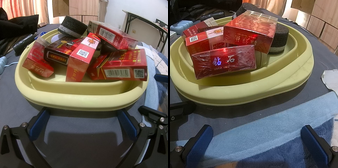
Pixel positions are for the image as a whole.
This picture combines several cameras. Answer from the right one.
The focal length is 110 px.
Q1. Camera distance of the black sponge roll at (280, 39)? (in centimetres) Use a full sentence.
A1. The black sponge roll at (280, 39) sits 17 centimetres from the camera.

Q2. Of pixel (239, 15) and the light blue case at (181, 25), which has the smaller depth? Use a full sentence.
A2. Between the light blue case at (181, 25) and pixel (239, 15), the nearer to the camera turns out to be pixel (239, 15).

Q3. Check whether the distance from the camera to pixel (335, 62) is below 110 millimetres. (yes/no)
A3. no

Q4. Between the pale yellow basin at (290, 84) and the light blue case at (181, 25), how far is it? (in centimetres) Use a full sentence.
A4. The real-world distance between the light blue case at (181, 25) and the pale yellow basin at (290, 84) is approximately 40 centimetres.

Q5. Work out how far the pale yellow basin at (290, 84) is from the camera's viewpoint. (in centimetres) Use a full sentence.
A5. The pale yellow basin at (290, 84) has a depth from the camera of 11 centimetres.

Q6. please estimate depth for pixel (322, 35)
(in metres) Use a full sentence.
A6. In this image, the depth of pixel (322, 35) is roughly 1.32 metres.

